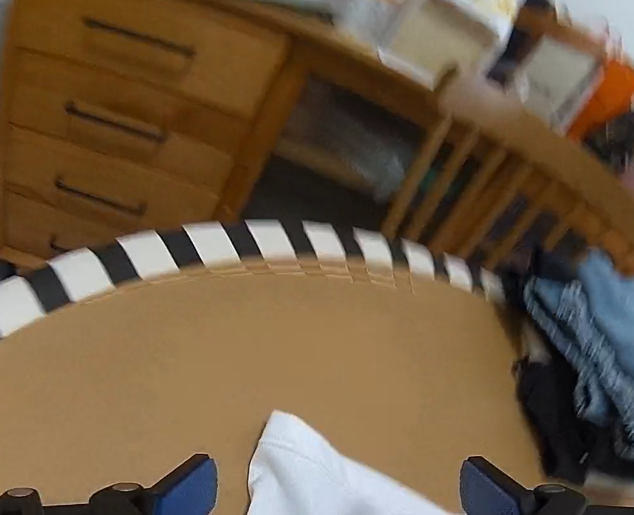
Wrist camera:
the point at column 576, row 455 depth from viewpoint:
11.2 inches
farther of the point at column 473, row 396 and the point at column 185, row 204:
the point at column 185, row 204
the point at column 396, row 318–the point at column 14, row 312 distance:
9.1 inches
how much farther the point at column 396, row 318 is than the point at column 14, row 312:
4.8 inches
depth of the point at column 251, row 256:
11.6 inches
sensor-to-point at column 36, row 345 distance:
7.4 inches
